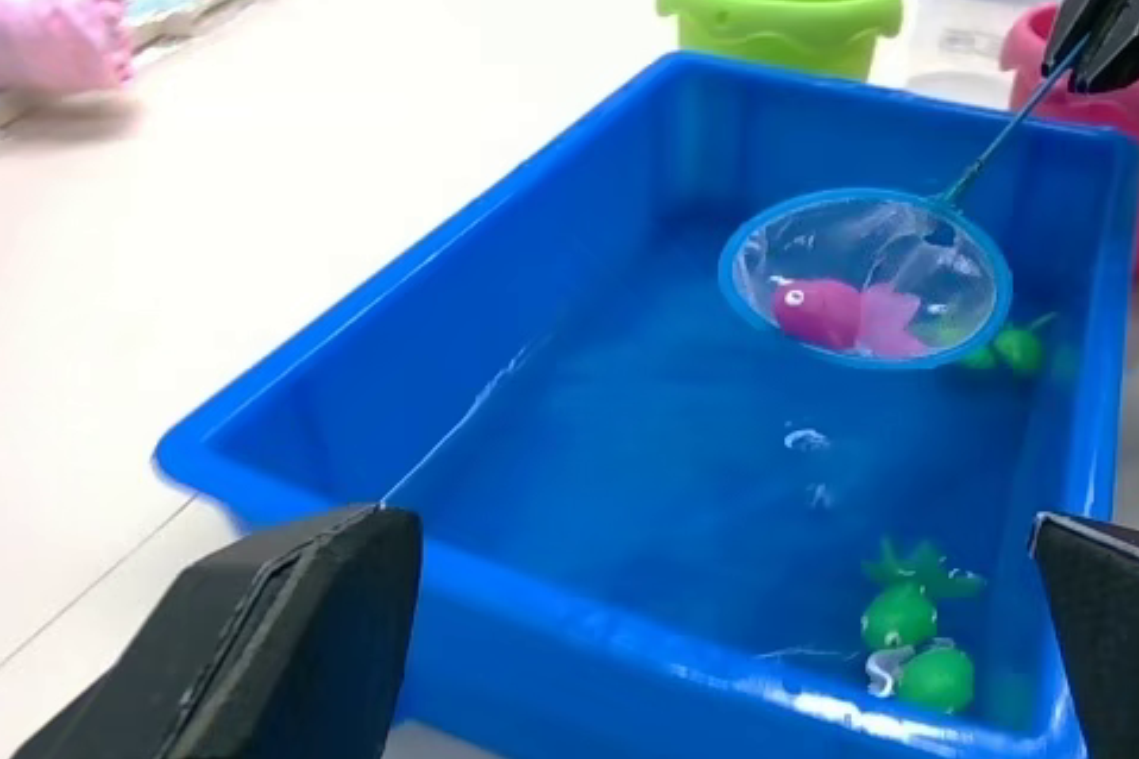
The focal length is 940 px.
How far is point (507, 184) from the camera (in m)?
0.288
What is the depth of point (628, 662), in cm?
16.5
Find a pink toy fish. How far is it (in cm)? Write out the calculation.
Position in the image: (838, 317)
Endpoints: (772, 311), (910, 323)
Size in pixels = √((910 - 772)² + (323 - 311)²) = 139 px
Real size ≈ 3.1 cm
Distance from the camera = focal length · real size / size in pixels = 940 · 3.1 / 139 = 21.0 cm
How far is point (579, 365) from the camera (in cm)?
32.6
